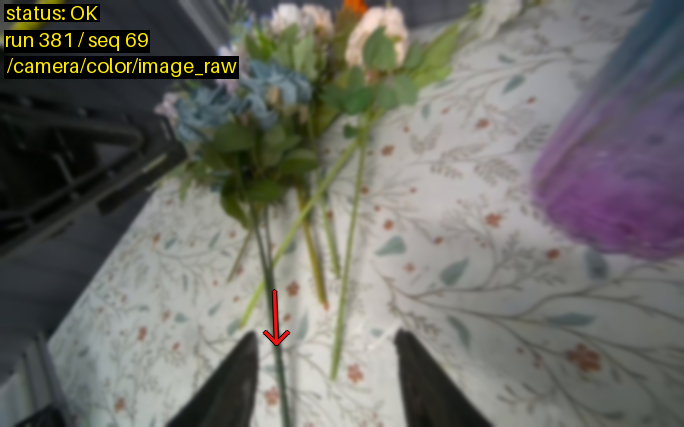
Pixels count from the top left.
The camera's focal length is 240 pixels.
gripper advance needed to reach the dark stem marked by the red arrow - 9.0 centimeters
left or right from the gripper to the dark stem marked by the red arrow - left
